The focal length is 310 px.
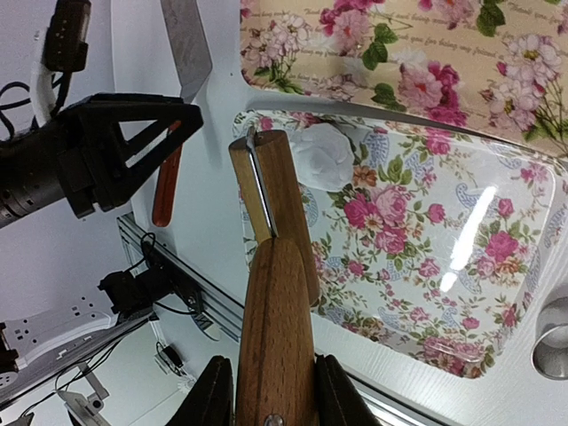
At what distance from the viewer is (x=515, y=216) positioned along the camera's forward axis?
0.555ft

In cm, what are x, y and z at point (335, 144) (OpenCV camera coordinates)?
(4.2, -5.0, 21.6)

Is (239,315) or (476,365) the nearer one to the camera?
(476,365)

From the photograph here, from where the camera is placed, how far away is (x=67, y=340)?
382mm

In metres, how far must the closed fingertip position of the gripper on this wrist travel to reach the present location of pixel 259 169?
0.08

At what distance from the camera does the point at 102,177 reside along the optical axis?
16.8 cm

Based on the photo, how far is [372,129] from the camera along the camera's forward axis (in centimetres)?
22.1

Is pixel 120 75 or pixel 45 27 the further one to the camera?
pixel 120 75

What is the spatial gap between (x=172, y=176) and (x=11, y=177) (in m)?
0.17

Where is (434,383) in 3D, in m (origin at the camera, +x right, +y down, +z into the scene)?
(0.171, 0.185, 0.267)

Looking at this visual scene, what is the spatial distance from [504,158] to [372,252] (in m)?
0.14

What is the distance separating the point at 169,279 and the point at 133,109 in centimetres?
44.7

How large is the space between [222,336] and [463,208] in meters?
0.49

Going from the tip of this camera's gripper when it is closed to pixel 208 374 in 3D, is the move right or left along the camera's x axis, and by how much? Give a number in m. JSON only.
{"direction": "left", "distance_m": 0.021}

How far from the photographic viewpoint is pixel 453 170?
0.626 feet

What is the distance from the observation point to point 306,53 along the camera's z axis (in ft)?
0.76

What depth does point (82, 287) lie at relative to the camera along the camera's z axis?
2.073 feet

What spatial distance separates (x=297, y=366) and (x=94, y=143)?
16.7cm

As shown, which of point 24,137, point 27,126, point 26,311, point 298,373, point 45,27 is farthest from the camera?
point 26,311

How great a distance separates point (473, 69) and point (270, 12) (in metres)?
0.18

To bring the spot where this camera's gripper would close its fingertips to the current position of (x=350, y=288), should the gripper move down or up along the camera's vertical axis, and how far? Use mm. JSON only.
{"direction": "down", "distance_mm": 25}

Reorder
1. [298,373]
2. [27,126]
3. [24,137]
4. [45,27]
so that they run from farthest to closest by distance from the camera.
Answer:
[27,126]
[24,137]
[45,27]
[298,373]

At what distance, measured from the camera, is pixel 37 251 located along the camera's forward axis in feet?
1.65

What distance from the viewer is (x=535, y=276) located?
0.529 ft

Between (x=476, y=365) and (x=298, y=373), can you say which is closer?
(x=298, y=373)

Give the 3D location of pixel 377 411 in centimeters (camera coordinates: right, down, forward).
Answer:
(13.1, 25.8, 32.8)

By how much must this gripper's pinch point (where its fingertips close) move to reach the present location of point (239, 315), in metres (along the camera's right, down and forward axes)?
(-0.062, 0.109, 0.366)
